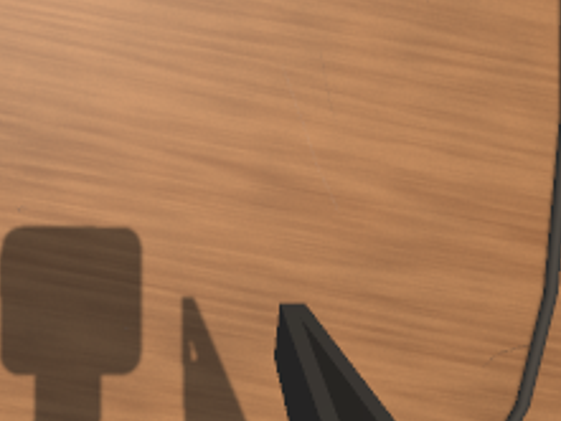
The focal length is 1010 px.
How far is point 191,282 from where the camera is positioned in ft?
0.921

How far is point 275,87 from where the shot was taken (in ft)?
0.914

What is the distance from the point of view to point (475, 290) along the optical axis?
0.984ft

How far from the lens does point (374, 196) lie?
11.39 inches

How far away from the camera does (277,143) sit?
0.921ft

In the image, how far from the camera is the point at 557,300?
30.6 cm
